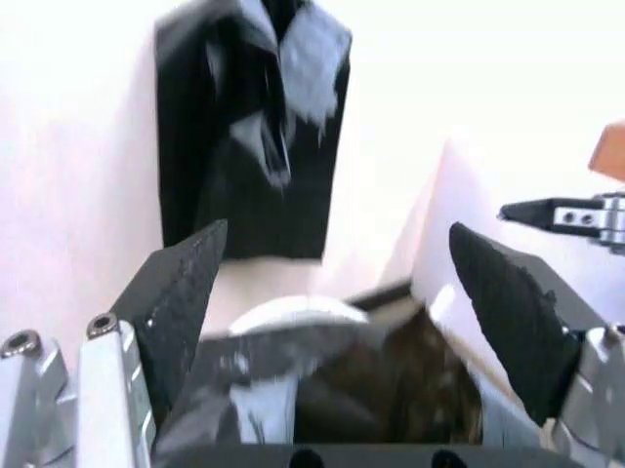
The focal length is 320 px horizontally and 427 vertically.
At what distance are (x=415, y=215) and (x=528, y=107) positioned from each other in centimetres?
51.7

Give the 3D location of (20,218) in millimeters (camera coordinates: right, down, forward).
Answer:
(-380, -18, 404)

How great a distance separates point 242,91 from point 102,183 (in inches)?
9.32

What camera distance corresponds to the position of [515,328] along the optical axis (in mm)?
96

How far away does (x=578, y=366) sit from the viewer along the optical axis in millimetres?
76

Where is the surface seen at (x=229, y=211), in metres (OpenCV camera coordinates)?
(-0.121, -0.029, 0.461)

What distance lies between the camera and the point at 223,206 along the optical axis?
446 millimetres

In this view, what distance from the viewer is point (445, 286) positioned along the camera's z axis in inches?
35.05

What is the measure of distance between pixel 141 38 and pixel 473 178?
0.74 meters

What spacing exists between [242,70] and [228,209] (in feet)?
0.50

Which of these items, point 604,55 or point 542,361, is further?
point 604,55

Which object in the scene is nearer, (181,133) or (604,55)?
(181,133)

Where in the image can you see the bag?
(293,370)

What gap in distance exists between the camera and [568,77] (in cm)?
88.1

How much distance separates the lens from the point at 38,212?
0.41 metres

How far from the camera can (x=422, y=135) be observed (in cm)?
78.8

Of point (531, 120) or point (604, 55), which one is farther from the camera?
point (531, 120)

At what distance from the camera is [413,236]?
3.028 feet
